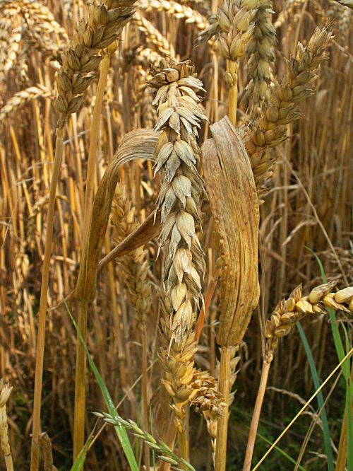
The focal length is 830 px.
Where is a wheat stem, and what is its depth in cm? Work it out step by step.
Location: (85, 305)
Edges: (73, 457), (104, 56)
Apparent size = sqrt((104 - 73)^2 + (457 - 56)^2) = 402 px
Real size: about 14.1 cm
Distance = focal length * real size / apparent size = 830 * 14.1 / 402 = 29.1 cm
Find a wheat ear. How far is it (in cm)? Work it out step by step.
Location: (180, 227)
Edges: (177, 63), (183, 456)
Apparent size = sqrt((183 - 177)^2 + (456 - 63)^2) = 393 px
Real size: about 10.3 cm
Distance = focal length * real size / apparent size = 830 * 10.3 / 393 = 21.8 cm
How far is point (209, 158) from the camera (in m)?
0.245
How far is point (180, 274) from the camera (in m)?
0.211
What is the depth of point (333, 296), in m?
0.248
